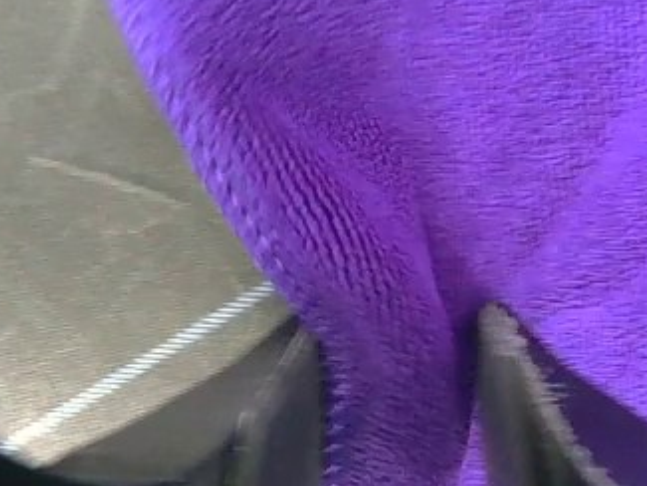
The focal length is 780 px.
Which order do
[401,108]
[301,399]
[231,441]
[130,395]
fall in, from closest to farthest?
[231,441]
[301,399]
[401,108]
[130,395]

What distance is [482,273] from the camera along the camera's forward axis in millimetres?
143

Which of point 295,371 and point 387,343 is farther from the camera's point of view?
point 387,343

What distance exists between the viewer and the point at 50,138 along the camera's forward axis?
0.146 m

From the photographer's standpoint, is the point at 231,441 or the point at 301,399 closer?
the point at 231,441

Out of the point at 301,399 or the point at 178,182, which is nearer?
the point at 301,399

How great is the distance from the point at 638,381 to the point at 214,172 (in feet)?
0.308

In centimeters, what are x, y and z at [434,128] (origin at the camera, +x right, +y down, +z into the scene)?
(2.0, -2.0, 13.4)

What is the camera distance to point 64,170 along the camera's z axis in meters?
0.148

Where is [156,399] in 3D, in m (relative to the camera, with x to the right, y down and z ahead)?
(-0.033, 0.032, 0.163)

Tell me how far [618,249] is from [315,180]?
0.194ft

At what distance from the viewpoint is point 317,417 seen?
125 mm

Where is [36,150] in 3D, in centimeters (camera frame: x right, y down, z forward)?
(-5.1, -1.7, 14.7)

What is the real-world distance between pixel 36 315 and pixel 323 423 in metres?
0.063

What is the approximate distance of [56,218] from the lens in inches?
5.95

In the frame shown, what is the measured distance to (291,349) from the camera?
11.8 cm

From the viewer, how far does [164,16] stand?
12.5 cm

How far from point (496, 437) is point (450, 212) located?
40mm

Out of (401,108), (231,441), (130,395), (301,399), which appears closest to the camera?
(231,441)

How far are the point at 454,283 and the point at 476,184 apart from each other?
1.9 centimetres

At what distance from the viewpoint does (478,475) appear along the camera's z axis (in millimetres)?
153

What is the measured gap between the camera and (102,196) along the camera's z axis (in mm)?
149

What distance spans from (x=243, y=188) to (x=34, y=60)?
0.046 metres
